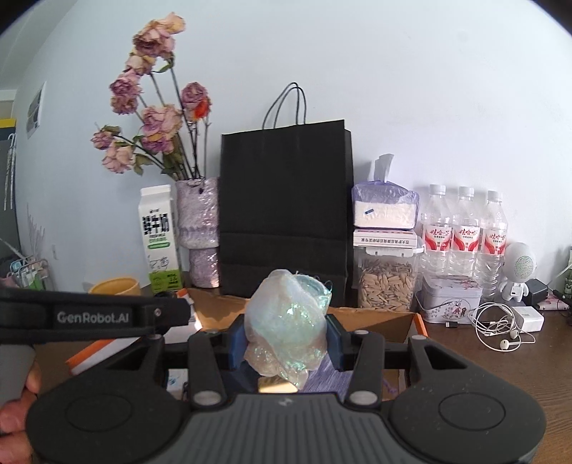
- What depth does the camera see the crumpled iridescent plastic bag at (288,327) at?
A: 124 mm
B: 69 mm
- A: 124 mm
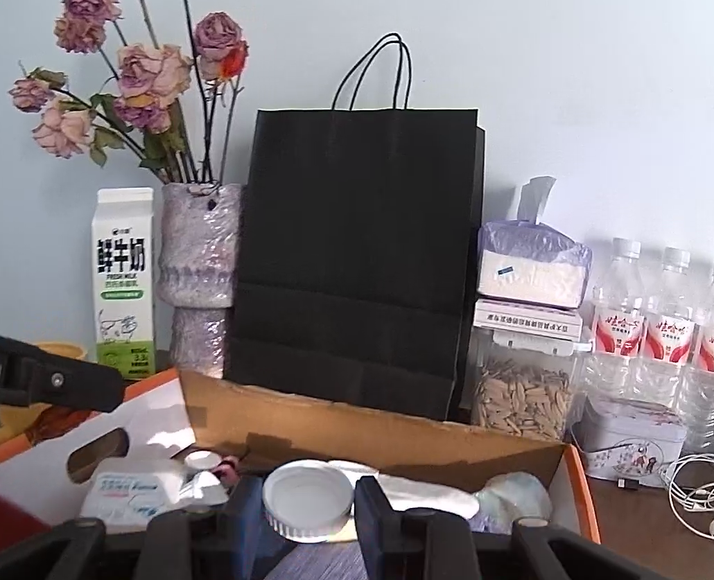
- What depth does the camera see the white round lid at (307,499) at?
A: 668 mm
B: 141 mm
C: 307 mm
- B: 141 mm
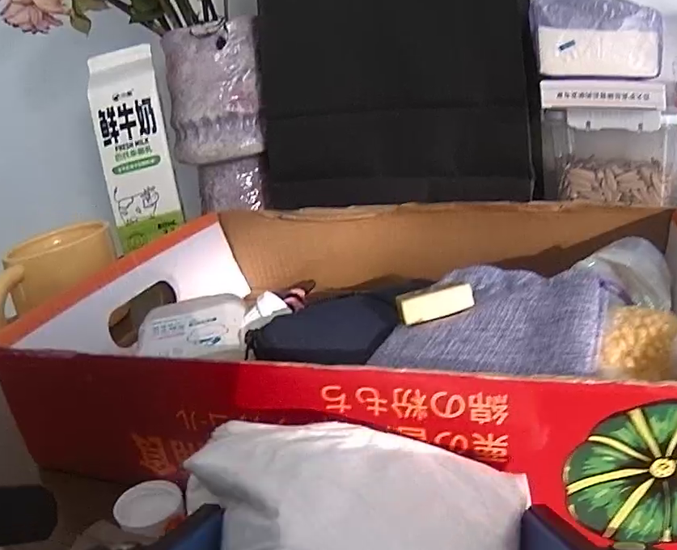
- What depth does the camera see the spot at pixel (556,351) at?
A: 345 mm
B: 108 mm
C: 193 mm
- C: 193 mm
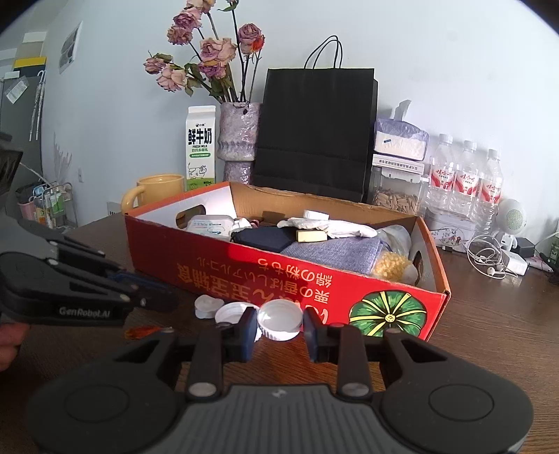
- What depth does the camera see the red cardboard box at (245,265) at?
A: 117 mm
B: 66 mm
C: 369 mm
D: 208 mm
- D: 208 mm
